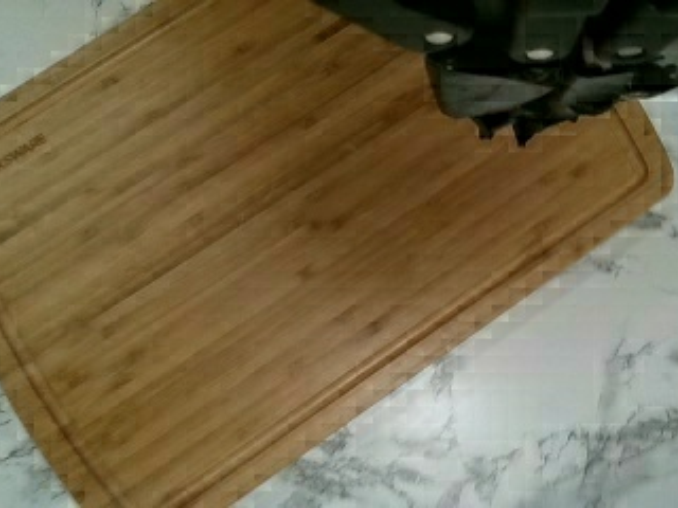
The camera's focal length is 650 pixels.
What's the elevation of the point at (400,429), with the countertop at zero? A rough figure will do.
Approximately 0 cm

